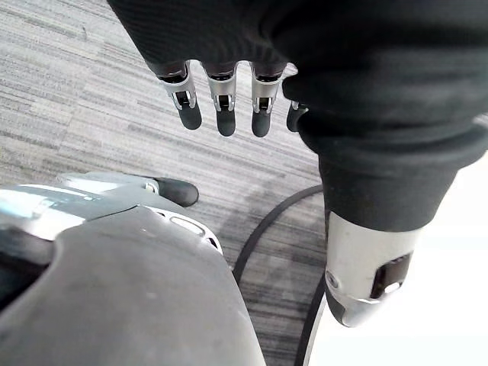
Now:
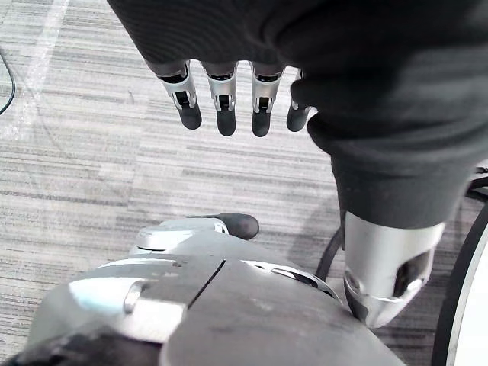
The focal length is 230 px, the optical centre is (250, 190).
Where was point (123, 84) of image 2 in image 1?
[77, 17]
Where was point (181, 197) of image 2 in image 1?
[121, 152]
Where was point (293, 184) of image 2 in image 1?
[240, 162]
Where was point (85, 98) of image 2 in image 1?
[29, 23]
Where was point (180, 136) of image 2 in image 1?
[132, 88]
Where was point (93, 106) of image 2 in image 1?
[37, 33]
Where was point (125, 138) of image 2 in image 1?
[68, 76]
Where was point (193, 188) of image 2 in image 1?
[137, 146]
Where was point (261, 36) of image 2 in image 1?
on the gripper
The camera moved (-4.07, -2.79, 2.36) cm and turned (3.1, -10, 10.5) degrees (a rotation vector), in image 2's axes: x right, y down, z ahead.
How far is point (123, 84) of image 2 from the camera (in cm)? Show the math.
Match in image 1: (77, 17)
Lens distortion: small
Without the rotation = (77, 17) rotated by (-3.1, 10, -10.5) degrees = (115, 79)
Shift in x = 115 - 123 = -8 px, too small to triangulate
Estimated depth ≈ 60.0 cm
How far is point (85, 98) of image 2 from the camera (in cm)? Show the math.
Match in image 1: (29, 23)
Lens distortion: too large to triangulate
Estimated depth ≈ 58.9 cm
